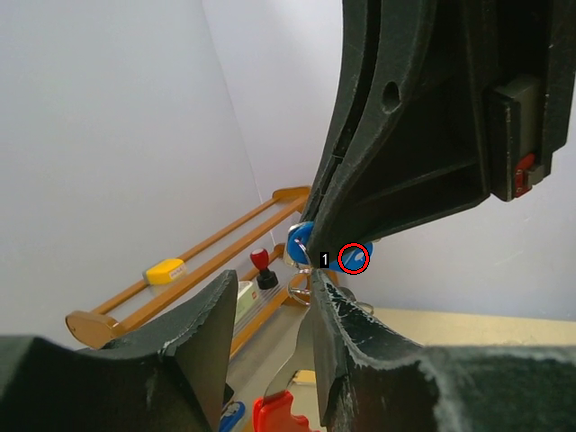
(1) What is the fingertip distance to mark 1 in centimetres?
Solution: 4.4 centimeters.
